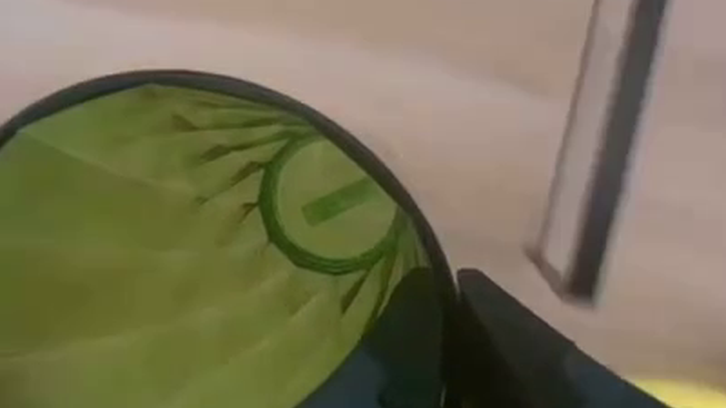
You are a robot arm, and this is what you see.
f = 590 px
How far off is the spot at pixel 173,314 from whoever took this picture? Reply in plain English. The camera is separated from the spot at pixel 173,314 by 14.2 centimetres.
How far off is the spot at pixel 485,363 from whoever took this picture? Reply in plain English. The camera is separated from the spot at pixel 485,363 by 8.0 centimetres.
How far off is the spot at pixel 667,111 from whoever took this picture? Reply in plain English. The camera is separated from the spot at pixel 667,111 by 33.1 centimetres.
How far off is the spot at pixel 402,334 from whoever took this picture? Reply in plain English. The camera is separated from the spot at pixel 402,334 by 7.6 centimetres.
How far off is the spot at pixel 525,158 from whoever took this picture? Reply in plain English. The camera is separated from the spot at pixel 525,158 by 32.1 centimetres.
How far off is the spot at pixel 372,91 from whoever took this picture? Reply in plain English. The camera is separated from the spot at pixel 372,91 by 33.7 centimetres.
